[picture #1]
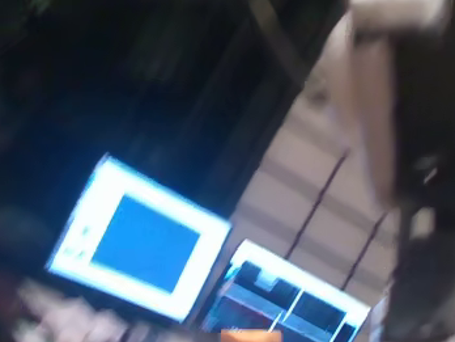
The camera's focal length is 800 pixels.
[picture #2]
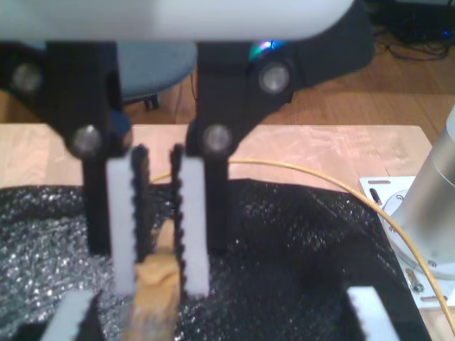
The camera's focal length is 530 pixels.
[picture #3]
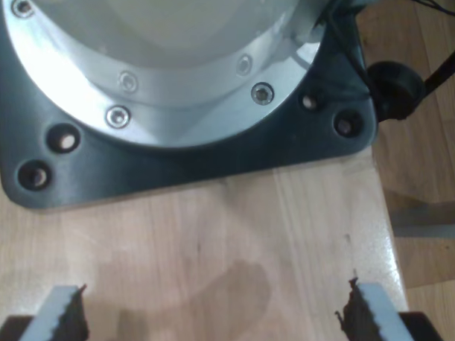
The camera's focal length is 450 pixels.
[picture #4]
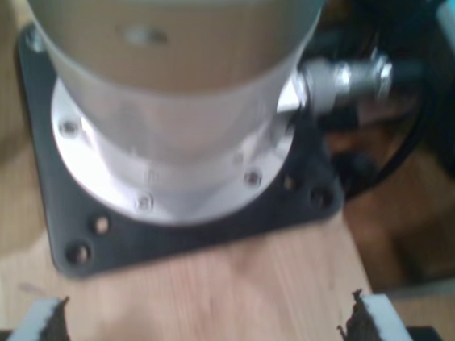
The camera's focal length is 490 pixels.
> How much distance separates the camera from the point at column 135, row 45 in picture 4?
0.10 m.
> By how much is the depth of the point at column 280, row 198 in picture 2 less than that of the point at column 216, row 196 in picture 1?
2.27 m.
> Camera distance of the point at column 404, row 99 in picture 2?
2.04 m.
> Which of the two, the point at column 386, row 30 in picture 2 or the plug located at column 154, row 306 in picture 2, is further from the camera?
The point at column 386, row 30 in picture 2.
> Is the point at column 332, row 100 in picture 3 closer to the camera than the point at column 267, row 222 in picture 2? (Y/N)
Y.
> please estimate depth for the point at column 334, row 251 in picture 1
2.84 m.
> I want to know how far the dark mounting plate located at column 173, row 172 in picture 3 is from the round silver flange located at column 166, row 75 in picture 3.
0.06 m.
